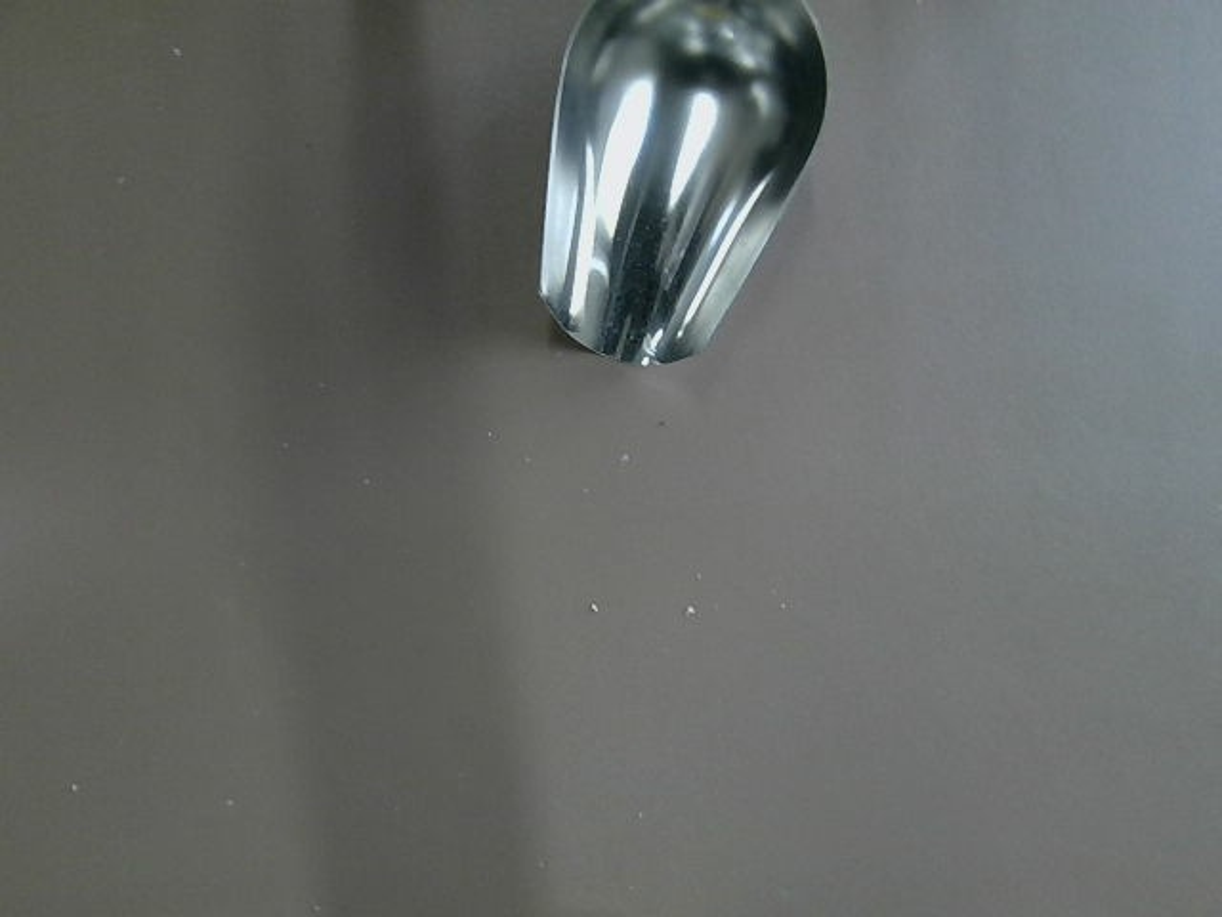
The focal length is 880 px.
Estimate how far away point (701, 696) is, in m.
0.364
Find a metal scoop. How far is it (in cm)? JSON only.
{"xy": [690, 106], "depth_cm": 33.2}
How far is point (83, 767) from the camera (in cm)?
36.7
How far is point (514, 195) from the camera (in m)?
0.359
